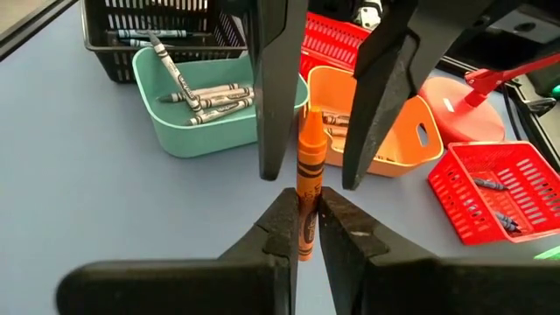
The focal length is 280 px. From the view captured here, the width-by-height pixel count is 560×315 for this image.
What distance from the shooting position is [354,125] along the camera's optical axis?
0.10 m

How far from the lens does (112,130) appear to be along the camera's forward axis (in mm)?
272

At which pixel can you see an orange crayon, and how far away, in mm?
(308, 166), 96 mm

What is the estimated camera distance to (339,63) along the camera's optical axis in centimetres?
43.7

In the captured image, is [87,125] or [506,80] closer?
[87,125]

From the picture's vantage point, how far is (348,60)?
0.44 meters

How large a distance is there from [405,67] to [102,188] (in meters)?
0.25

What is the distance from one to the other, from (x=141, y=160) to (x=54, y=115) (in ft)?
0.30

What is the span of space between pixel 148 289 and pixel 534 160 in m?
0.47

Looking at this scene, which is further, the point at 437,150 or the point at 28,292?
the point at 437,150

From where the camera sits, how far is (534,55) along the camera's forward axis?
0.12 meters

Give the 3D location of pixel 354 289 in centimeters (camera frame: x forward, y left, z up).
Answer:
(6.9, -1.8, -3.2)

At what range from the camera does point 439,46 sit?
0.287 ft

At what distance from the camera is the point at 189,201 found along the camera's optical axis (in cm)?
25.4

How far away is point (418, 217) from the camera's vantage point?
0.32 meters

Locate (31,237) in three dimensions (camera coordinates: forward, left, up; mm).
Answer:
(205, 180, -57)

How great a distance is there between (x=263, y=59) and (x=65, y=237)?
220 mm

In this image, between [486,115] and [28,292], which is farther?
[486,115]
